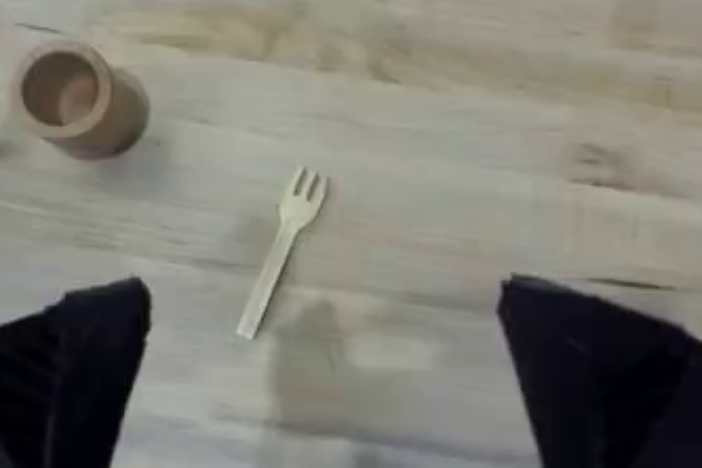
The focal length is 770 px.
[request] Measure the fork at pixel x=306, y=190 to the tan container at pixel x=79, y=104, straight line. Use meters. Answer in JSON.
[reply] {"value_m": 0.149}
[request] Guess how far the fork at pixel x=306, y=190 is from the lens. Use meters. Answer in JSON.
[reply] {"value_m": 0.482}
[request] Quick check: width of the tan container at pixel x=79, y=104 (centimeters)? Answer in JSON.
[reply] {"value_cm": 7.6}
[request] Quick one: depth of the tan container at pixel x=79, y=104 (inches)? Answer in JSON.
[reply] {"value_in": 18.5}
